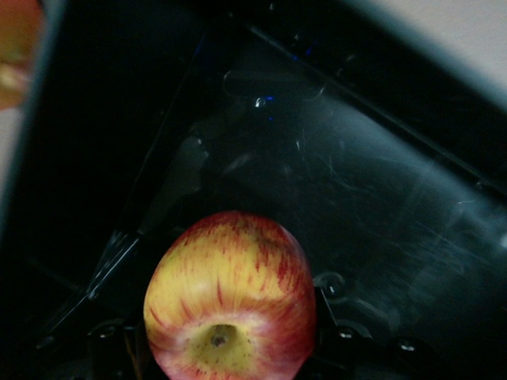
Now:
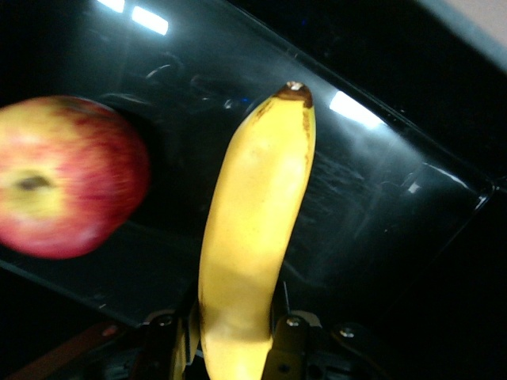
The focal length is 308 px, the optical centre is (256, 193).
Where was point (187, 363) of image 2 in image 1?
on the gripper
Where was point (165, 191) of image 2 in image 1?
hidden
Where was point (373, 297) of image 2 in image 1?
[486, 368]
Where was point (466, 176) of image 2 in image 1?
out of view
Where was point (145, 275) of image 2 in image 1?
hidden
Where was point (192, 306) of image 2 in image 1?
on the gripper
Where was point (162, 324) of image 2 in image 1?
on the gripper
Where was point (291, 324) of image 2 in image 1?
on the gripper
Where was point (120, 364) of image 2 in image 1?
on the gripper
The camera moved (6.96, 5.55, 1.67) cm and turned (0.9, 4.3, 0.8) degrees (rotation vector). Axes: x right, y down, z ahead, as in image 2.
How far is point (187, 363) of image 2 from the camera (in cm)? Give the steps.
Same point in image 1: it moves with the camera, so can't triangulate
Estimated depth ≈ 12.7 cm
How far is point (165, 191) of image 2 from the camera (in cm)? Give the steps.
Same point in image 1: hidden, so can't triangulate
Estimated depth ≈ 19.1 cm
